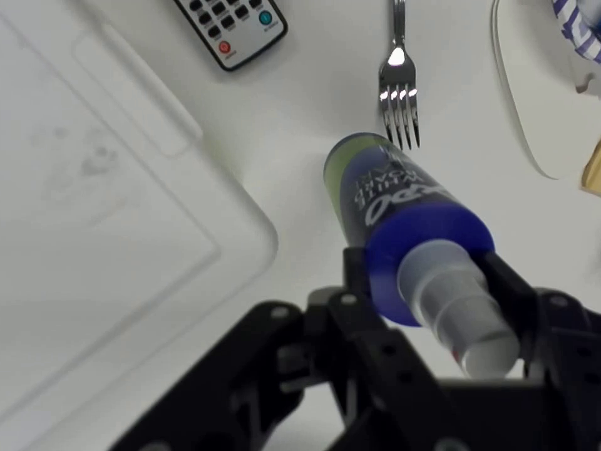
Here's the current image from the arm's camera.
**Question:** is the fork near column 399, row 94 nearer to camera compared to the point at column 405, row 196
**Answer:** no

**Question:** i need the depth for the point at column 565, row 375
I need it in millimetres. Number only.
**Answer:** 85

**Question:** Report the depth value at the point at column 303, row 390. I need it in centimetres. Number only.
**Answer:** 12.2

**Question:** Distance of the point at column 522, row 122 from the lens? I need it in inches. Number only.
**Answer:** 12.9

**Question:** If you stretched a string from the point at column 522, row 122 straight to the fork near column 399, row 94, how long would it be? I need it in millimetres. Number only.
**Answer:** 97

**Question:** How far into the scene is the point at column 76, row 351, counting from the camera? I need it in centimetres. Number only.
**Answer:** 25.3

